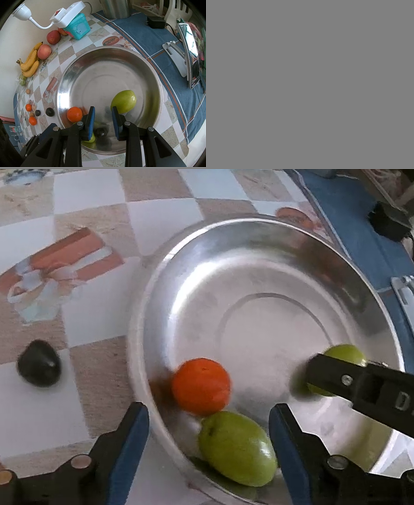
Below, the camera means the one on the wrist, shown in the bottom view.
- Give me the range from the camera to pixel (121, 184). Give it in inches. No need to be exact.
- 9 inches.
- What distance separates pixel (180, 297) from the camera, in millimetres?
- 202 millimetres.
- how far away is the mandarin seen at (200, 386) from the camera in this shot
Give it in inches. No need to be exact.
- 6 inches.
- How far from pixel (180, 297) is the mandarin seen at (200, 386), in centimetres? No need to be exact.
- 7 centimetres.
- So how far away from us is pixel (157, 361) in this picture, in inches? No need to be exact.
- 7 inches.
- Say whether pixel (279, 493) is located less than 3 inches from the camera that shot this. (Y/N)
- N.
